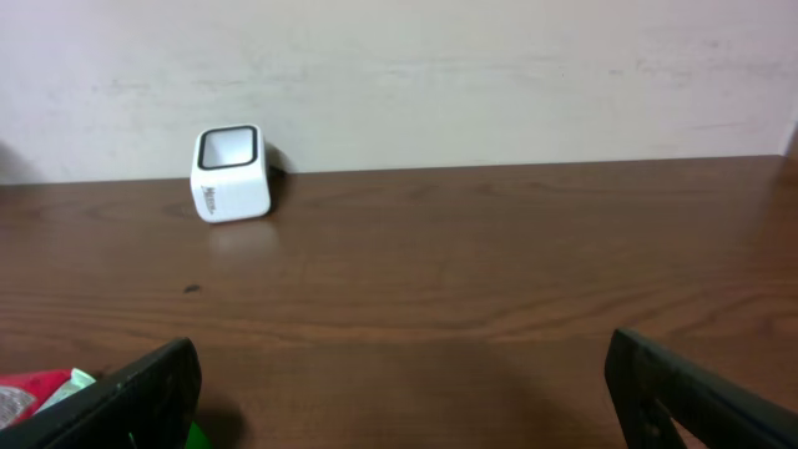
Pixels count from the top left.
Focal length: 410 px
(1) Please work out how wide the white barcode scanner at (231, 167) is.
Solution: 87 millimeters wide.
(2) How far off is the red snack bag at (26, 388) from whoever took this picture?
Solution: 261 millimeters, roughly.
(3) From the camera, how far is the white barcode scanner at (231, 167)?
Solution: It's roughly 480 millimeters from the lens.
